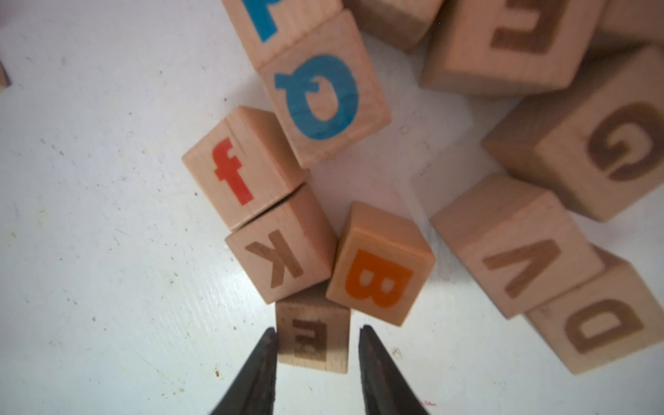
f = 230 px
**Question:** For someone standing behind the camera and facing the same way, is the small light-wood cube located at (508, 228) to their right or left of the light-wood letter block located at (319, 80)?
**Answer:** right

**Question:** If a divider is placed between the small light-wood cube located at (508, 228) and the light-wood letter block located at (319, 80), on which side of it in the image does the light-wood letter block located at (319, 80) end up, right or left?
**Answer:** left

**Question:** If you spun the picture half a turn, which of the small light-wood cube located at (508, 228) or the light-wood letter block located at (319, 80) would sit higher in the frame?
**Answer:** the small light-wood cube

